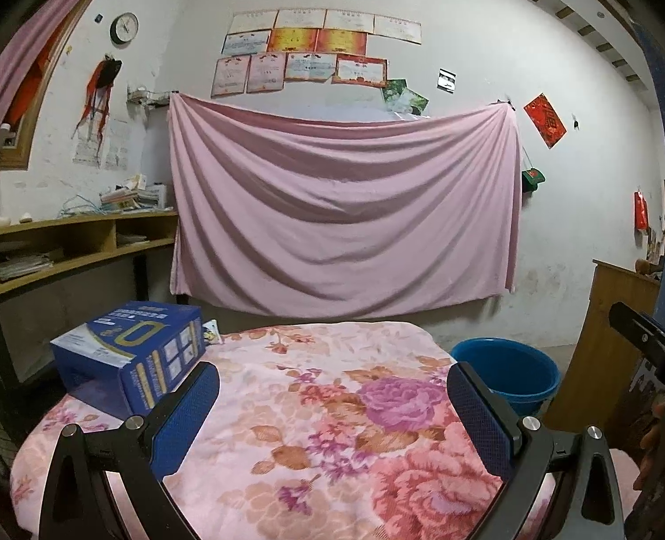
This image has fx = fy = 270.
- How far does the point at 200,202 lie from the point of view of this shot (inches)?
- Around 44.9 in.
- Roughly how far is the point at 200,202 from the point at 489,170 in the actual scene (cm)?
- Around 147.2 cm.
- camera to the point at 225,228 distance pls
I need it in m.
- Around 1.184 m.
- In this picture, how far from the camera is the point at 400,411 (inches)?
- Around 10.4 in.
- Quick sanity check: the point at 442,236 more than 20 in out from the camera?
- Yes.
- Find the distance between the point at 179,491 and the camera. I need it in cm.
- Around 12.6 cm.
